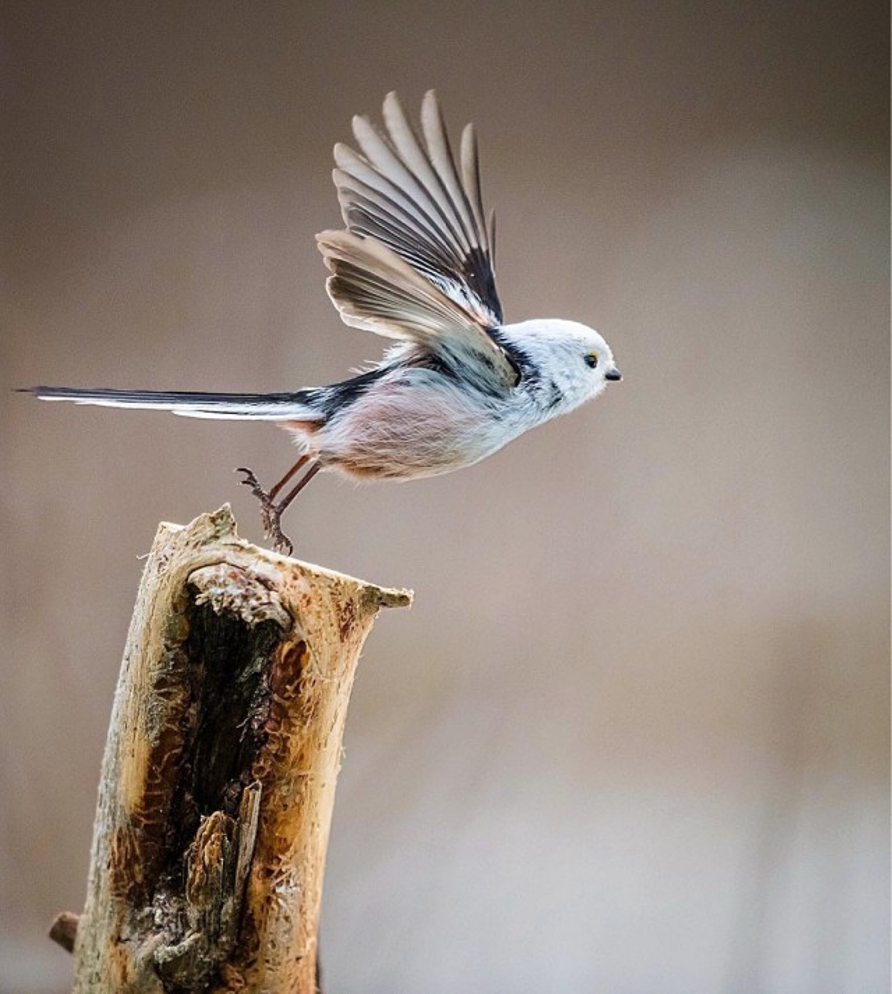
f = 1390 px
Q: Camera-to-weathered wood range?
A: 33.1 centimetres
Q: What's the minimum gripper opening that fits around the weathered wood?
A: 5.5 centimetres
